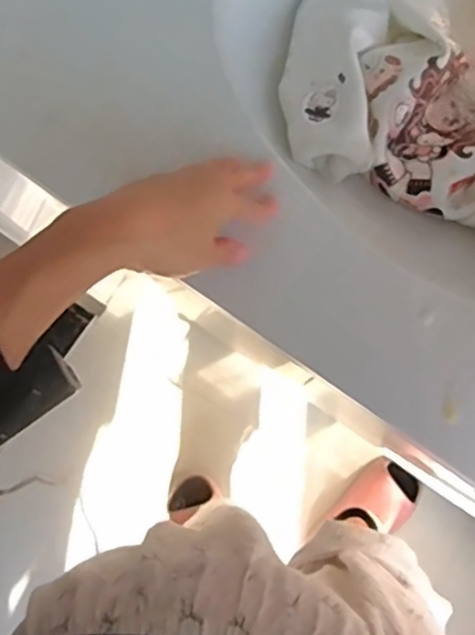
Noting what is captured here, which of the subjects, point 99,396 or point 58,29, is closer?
point 58,29

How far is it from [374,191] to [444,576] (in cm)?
77.8

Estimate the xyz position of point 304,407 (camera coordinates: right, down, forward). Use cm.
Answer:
(12.7, 16.4, 128.7)

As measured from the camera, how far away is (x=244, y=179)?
477 mm

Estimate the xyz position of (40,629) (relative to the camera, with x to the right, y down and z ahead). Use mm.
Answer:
(-115, 181, 424)

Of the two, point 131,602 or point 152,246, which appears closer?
point 152,246

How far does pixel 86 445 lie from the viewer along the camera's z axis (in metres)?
1.31

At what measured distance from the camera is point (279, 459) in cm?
128.2

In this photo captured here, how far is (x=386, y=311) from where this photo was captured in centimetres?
48.7

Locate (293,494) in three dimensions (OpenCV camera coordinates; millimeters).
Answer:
(104, 316, 1269)

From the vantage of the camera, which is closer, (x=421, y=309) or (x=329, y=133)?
(x=421, y=309)

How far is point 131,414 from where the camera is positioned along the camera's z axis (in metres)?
1.32

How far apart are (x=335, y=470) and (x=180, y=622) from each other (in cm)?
90.2

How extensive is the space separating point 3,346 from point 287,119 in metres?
0.34

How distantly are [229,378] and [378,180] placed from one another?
0.76m

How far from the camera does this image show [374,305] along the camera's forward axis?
1.598 ft

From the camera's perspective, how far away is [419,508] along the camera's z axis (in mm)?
1210

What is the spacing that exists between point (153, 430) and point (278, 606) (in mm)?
920

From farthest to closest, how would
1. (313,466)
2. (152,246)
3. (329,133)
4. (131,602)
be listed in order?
(313,466), (329,133), (131,602), (152,246)

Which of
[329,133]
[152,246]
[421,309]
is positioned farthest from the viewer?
[329,133]

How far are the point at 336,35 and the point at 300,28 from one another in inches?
2.63

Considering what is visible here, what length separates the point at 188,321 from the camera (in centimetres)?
132.6

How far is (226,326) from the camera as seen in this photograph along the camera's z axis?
1322 millimetres
